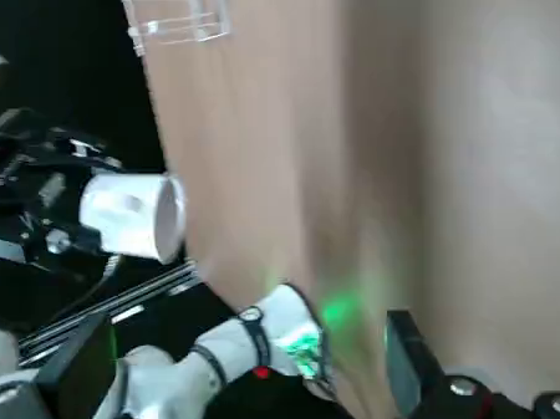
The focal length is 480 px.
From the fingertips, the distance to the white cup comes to 8.9 in.
